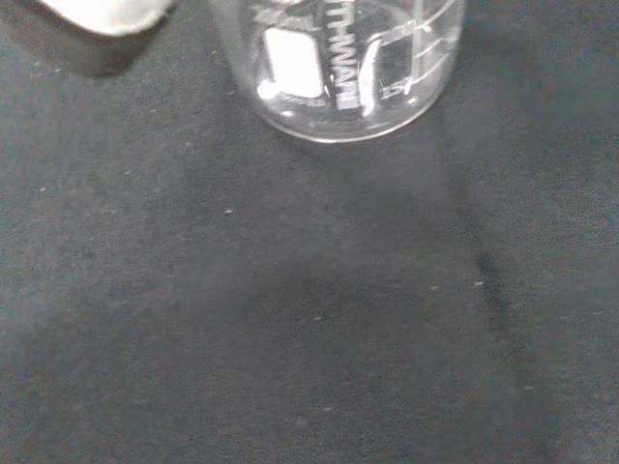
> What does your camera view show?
A clear glass beaker stands on a dark surface, with part of a white rounded object visible in the top left corner.
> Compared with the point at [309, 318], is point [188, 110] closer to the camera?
no
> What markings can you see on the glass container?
White lettering and graduation lines
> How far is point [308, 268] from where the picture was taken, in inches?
~5.7 inches
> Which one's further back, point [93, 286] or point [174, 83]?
point [174, 83]
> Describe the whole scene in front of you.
A clear glass beaker with white printing is at the top of the view, with its upper part cut off by the edge. Part of a white rounded object with a dark shadow beneath it shows in the top left corner. The rest of the view is a dark, mostly empty surface dotted with a few pale specks.
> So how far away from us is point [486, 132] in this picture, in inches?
~6.3 inches
